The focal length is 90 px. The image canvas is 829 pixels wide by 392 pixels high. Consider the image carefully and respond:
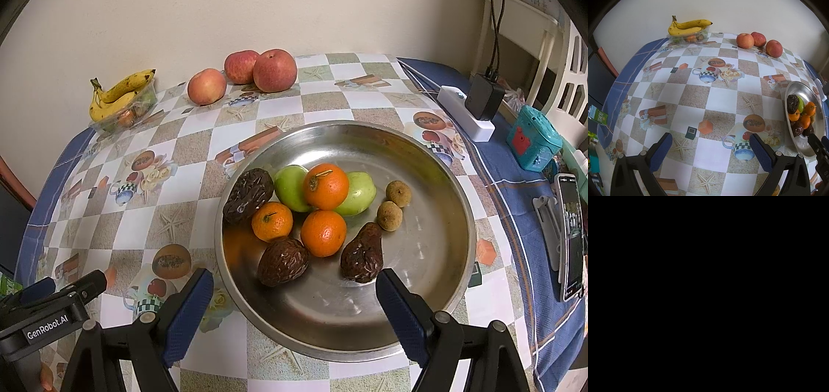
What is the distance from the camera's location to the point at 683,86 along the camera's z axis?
0.235 meters

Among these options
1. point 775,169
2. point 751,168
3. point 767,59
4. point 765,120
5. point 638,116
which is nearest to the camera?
point 775,169

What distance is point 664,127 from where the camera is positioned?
0.188 meters

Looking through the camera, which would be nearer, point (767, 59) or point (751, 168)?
point (751, 168)

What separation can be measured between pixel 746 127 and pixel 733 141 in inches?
1.55

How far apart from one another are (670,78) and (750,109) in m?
0.233

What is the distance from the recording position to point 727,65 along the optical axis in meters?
0.256

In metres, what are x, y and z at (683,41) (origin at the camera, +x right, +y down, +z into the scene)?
(-0.125, -0.300, 0.344)

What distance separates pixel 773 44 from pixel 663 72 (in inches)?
16.68

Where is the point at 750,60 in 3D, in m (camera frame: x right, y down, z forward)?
(0.133, -0.152, 0.259)

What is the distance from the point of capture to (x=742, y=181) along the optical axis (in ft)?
0.428

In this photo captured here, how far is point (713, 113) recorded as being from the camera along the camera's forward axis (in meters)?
0.197

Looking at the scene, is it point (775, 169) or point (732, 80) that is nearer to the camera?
point (775, 169)

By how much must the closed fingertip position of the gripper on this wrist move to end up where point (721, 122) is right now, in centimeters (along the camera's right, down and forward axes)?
(2.3, 0.0, 5.7)

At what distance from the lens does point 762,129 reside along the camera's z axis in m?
0.174

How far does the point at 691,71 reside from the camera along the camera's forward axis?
0.255m

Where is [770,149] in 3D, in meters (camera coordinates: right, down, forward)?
(0.059, 0.042, 0.069)

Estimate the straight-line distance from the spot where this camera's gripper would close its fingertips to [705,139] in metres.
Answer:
0.054

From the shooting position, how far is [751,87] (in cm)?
22.0

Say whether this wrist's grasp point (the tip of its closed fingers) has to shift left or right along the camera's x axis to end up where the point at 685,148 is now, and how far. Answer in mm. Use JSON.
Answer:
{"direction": "left", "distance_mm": 50}

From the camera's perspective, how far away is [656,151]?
0.221ft

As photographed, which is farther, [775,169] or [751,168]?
[751,168]

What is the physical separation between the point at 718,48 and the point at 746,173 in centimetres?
38.5

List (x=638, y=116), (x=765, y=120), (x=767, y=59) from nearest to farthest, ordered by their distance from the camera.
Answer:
1. (x=765, y=120)
2. (x=638, y=116)
3. (x=767, y=59)

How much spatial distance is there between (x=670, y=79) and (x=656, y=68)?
107mm

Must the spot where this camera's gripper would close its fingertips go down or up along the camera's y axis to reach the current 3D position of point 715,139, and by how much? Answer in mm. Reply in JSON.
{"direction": "down", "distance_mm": 30}

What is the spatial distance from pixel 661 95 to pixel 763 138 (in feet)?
0.903
